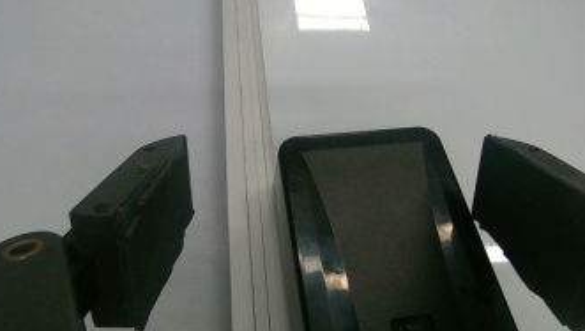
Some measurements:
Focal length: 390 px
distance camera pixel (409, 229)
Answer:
approximately 10.9 centimeters
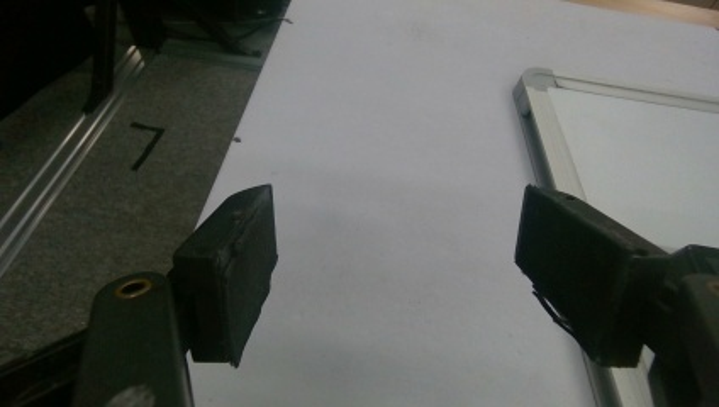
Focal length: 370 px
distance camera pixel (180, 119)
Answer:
approximately 105.3 centimeters
